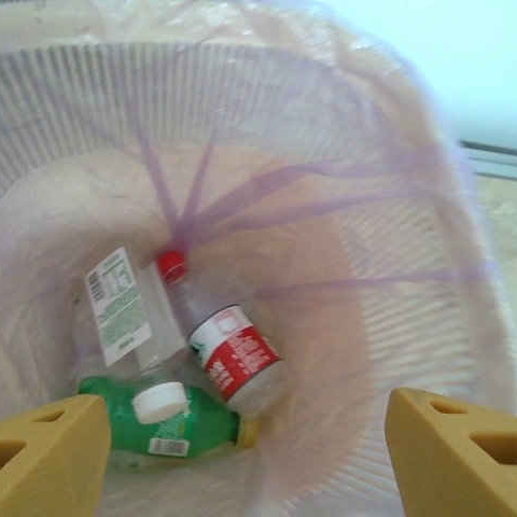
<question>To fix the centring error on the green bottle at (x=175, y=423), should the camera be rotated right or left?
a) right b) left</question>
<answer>b</answer>
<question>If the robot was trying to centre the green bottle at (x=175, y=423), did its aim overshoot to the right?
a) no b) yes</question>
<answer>b</answer>
